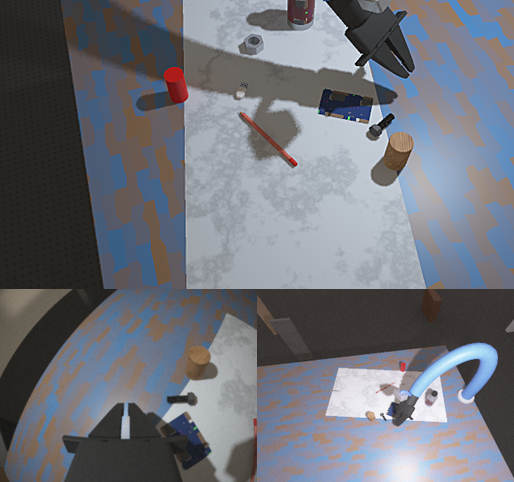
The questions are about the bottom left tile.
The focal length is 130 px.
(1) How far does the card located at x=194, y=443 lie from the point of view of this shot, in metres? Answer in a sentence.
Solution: It's about 0.170m away.
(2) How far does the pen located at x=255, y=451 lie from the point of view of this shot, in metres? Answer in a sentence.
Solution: It's about 0.120m away.
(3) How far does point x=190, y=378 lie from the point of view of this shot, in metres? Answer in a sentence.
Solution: It's about 0.214m away.
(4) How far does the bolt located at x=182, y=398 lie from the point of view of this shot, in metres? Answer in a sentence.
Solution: It's about 0.194m away.
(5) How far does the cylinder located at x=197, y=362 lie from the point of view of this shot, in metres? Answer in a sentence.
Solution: It's about 0.166m away.
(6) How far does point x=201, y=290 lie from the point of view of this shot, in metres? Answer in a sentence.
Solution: It's about 0.324m away.
